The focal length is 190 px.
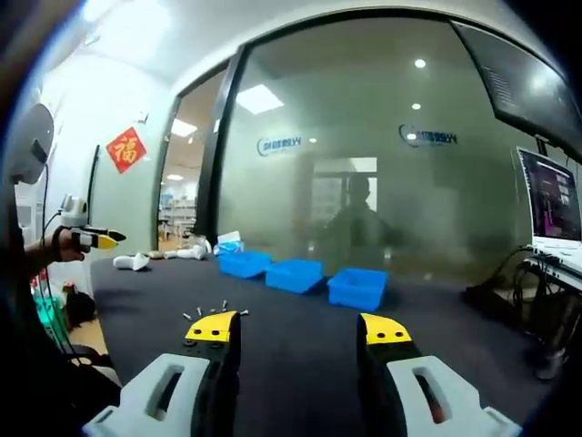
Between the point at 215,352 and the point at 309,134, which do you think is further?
the point at 309,134

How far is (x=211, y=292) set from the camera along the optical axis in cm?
40.7

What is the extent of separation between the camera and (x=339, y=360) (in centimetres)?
20.6

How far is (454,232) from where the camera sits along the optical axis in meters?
0.512

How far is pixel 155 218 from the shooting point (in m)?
1.478

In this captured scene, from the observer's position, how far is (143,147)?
1.250 metres

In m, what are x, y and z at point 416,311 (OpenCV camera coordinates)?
(0.250, 0.186, 0.332)

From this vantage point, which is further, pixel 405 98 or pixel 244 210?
pixel 244 210

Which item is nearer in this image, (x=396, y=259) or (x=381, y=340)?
(x=381, y=340)

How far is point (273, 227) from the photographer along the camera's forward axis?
0.854 metres

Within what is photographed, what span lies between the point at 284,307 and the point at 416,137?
2.325ft

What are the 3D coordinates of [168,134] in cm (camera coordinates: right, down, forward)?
(-133.7, -92.6, 146.2)

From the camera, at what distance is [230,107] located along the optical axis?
3.306ft

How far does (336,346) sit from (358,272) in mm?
300

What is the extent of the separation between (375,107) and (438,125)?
268mm

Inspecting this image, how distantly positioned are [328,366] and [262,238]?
2.390 feet

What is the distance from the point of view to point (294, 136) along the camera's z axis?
80.5 cm

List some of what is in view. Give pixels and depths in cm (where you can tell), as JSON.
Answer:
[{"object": "hardware", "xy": [215, 310]}, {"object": "bins", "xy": [294, 275], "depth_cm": 46.2}]
